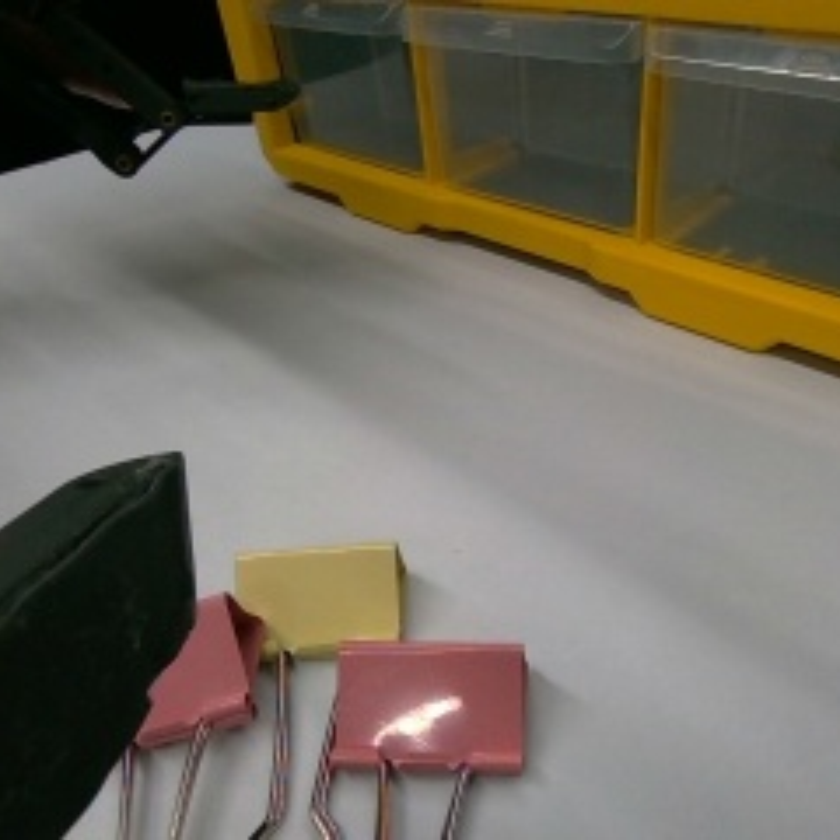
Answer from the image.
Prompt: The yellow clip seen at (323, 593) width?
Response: 26 millimeters

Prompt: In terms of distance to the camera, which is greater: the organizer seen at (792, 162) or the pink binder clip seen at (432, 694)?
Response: the organizer

